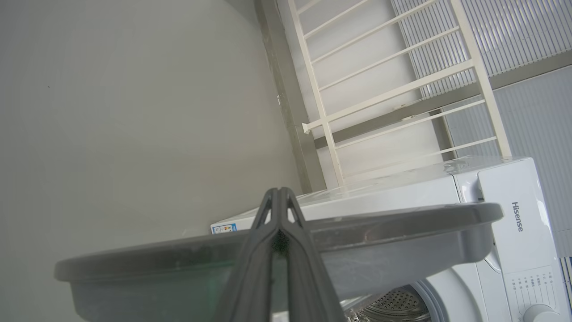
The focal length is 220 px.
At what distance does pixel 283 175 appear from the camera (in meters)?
1.375

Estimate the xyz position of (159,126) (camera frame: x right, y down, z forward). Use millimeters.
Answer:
(-388, -137, 660)

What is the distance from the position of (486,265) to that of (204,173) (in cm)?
81.2

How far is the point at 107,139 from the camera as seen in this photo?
526 mm

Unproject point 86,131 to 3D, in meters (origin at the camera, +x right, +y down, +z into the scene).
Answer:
(-0.464, -0.093, 0.486)

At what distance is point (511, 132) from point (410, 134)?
0.503 m

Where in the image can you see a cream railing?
(393, 94)

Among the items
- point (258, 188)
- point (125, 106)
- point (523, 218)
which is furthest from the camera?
point (258, 188)

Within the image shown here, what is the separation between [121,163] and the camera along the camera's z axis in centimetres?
54.9

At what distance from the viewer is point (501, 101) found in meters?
1.132

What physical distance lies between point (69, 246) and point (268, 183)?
2.767 ft

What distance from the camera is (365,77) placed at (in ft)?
4.775

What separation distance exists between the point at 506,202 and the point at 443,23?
52.98 inches

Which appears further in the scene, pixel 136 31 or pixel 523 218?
pixel 136 31

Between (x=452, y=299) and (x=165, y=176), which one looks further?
(x=165, y=176)

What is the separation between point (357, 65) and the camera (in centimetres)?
147.0

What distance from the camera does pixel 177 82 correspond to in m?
0.736

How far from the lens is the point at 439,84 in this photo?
1241 mm
